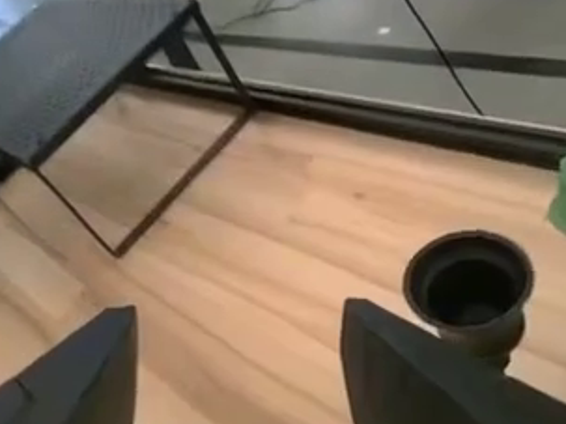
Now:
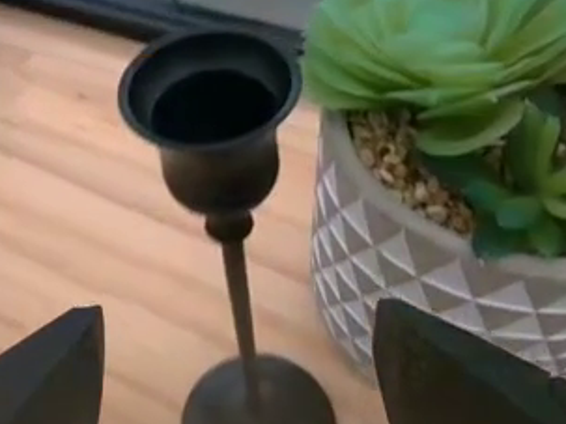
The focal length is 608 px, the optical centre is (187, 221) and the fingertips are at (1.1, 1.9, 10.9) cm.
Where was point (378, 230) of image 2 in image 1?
out of view
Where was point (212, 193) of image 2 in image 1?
[476, 352]
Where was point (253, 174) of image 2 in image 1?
[506, 339]
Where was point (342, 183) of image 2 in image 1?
out of view
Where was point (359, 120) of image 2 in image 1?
out of view
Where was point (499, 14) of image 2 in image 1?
out of view
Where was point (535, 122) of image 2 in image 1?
out of view
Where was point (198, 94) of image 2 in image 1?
[458, 275]
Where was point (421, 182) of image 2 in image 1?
out of view
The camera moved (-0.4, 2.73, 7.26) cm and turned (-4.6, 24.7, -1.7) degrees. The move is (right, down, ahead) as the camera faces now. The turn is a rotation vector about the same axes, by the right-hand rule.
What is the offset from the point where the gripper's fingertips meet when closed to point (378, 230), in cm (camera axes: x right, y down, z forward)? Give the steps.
Match in image 1: out of view, so can't triangulate
Depth by eye: about 19.5 cm
Right of the camera = (x - centre x) * depth / focal length = (378 - 187) * 19.5 / 608 = 6.1 cm
Down from the camera = (y - centre y) * depth / focal length = (230 - 221) * 19.5 / 608 = 0.3 cm
From the fingertips = (right, down, depth) - fingertips = (6.1, 0.3, 19.5) - (1.1, 1.9, 10.9) = (5.0, -1.6, 8.6) cm
Is that point where the fingertips would close? no
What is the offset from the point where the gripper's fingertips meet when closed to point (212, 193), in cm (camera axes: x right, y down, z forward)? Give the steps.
Match in image 1: (476, 352)
Lens distortion: small
Without the rotation = (476, 352) rotated by (4.6, -24.7, 1.7) degrees = (190, 295)
Parallax in y = 295 - 193 = 102 px
Pixels from centre = 295 - 221 = 74 px
Depth = (focal length * move down - pixels from centre * move ahead) / parallax = (608 * 2.73 - 74 * 7.26) / 102 = (1659.84 - 537.24) / 102 = 1122.6 / 102 = 11.0 cm
Right of the camera = (x - centre x) * depth / focal length = (212 - 187) * 11.0 / 608 = 0.5 cm
Down from the camera = (y - centre y) * depth / focal length = (193 - 221) * 11.0 / 608 = -0.5 cm
From the fingertips = (right, down, depth) - fingertips = (0.5, -0.5, 11.0) - (1.1, 1.9, 10.9) = (-0.6, -2.4, 0.1) cm
Is that point where the fingertips would close? no
